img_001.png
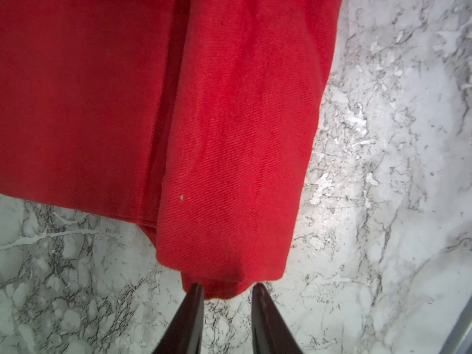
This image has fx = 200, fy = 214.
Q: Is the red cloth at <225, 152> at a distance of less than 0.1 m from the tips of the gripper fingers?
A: yes
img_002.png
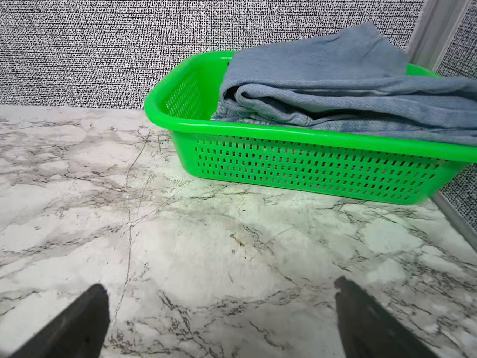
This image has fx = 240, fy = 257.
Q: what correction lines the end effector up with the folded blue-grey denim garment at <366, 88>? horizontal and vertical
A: right: 0.124 m, up: 0.052 m
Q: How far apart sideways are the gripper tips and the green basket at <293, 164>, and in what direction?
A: right: 0.078 m
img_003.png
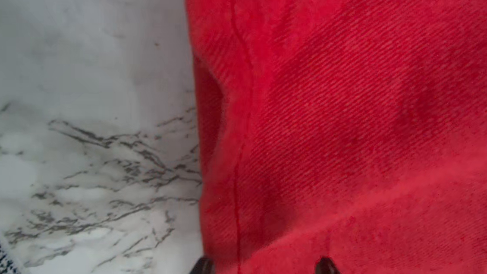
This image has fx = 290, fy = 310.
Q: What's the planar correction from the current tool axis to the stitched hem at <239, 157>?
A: left: 0.007 m, up: 0.027 m
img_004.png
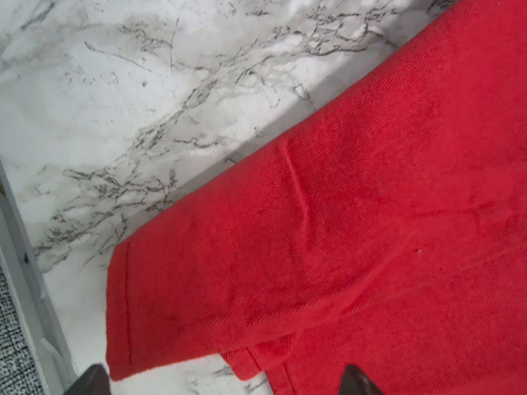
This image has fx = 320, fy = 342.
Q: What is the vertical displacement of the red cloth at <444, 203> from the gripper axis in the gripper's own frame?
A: up: 0.005 m
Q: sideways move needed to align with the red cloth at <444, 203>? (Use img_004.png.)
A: right: 0.126 m
